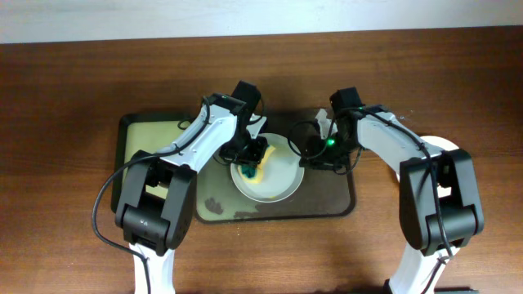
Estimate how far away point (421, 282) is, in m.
0.602
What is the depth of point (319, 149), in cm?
83.6
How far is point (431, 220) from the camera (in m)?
0.495
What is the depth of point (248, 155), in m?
0.819
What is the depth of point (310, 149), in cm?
85.4
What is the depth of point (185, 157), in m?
0.531
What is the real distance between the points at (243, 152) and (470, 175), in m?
0.439
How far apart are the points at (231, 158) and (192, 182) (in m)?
0.330
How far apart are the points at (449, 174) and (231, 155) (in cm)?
44.9
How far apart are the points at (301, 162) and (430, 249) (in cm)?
43.0
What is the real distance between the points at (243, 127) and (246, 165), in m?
0.158
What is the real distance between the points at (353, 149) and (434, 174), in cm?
26.4
